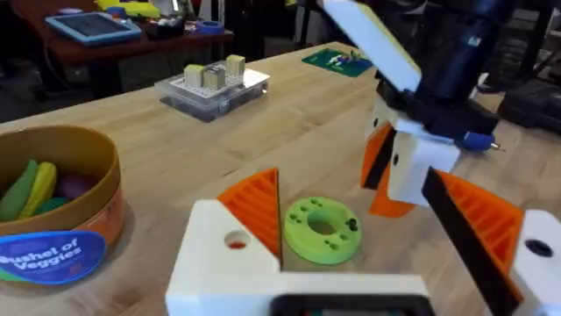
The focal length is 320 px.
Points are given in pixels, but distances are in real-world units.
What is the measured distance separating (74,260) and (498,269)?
11.82 inches

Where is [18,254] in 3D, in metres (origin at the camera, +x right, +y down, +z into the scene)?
(-0.195, 0.071, 0.240)

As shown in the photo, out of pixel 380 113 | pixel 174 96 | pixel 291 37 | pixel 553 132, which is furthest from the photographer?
pixel 291 37

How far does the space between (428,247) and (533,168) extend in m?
0.315

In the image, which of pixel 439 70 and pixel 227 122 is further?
pixel 227 122

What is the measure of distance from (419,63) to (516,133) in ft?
1.829

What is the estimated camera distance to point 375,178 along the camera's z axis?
32.6 centimetres

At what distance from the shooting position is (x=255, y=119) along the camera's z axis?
0.575 metres

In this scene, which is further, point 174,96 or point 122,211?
point 174,96

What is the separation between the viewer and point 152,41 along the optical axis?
1.140 meters

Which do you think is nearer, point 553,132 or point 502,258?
point 502,258

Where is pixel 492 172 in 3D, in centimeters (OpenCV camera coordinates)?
(34.6, 1.8, 51.4)

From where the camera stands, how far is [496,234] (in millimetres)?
126

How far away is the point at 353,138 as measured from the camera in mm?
559

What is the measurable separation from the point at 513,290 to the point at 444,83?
0.161 meters

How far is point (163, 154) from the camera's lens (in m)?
0.467

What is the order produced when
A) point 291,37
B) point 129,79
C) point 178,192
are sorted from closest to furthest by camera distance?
point 178,192 → point 129,79 → point 291,37

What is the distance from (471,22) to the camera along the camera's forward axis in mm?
211

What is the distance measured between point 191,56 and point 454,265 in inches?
83.65

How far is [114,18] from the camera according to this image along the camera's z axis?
113.9cm

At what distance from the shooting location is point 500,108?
0.688 metres

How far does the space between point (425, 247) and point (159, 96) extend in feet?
1.686

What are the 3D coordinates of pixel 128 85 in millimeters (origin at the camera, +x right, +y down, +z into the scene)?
(-1011, -511, 2158)
